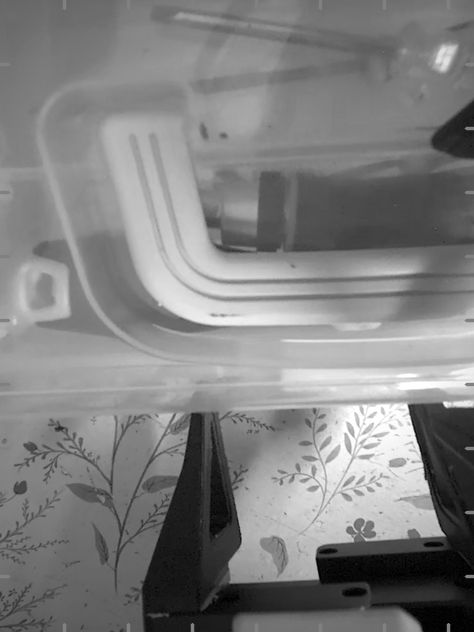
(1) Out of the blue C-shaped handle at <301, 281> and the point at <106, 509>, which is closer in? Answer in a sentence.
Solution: The blue C-shaped handle at <301, 281> is closer.
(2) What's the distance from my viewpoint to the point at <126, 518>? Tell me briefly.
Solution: About 26.6 cm.
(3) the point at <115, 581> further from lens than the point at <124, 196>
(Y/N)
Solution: Y
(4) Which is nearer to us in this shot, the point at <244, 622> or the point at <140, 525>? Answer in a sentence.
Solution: I'd say the point at <244, 622>.
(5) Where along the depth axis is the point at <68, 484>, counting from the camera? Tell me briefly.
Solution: Looks like 25.9 cm.
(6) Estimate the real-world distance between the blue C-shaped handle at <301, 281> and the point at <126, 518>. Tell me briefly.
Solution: Roughly 22.0 cm.
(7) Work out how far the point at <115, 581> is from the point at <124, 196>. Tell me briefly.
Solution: 26.5 cm
